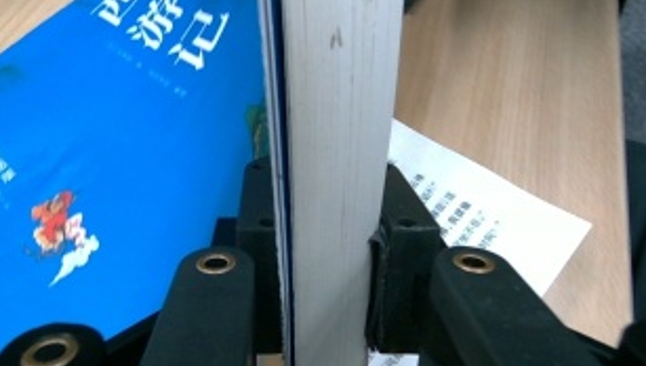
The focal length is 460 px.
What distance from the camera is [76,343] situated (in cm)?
5.8

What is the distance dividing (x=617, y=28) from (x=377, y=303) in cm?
23.8

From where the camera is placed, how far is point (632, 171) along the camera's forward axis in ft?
0.922

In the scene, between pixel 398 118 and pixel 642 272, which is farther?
pixel 642 272

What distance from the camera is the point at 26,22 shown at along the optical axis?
277mm

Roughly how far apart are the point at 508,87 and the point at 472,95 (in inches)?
0.71

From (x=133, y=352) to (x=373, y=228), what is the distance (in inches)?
1.77

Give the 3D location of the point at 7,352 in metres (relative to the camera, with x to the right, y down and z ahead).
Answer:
(-0.041, 0.022, 0.055)

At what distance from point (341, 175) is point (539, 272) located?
0.425ft

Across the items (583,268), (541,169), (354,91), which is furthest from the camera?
(541,169)

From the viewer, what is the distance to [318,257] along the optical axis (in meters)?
0.075

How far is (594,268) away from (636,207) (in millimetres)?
118

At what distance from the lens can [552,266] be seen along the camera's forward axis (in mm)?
174

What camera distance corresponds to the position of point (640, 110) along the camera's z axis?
1102 millimetres

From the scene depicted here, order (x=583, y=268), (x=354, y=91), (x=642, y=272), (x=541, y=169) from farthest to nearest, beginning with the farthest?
(x=642, y=272) → (x=541, y=169) → (x=583, y=268) → (x=354, y=91)

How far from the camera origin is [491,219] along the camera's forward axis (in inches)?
7.31

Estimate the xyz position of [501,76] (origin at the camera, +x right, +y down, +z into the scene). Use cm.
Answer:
(8.6, -5.1, 23.2)

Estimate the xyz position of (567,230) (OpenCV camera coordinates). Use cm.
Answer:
(9.3, 1.8, 18.2)

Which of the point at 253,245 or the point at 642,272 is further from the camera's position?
the point at 642,272

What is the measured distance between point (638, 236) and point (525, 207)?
0.109 metres

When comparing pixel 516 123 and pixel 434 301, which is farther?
pixel 516 123

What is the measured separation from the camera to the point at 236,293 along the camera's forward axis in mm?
67

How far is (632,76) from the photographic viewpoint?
116.2 centimetres
